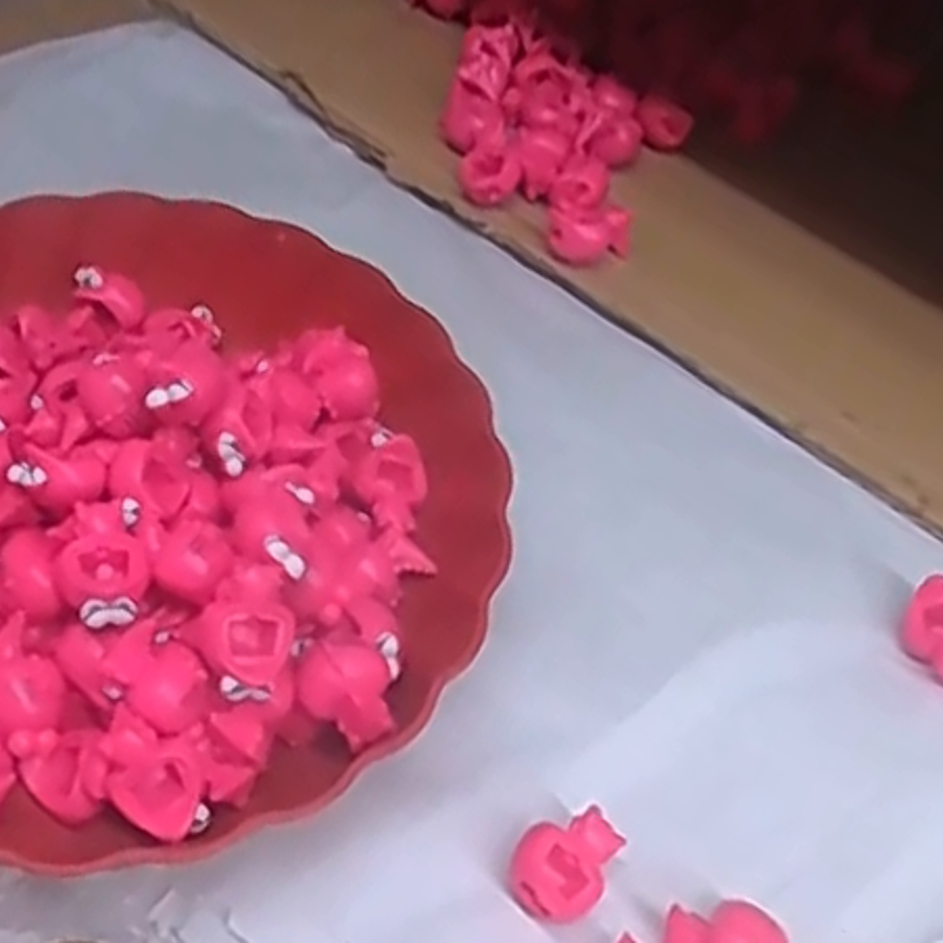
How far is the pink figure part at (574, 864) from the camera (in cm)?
35.1
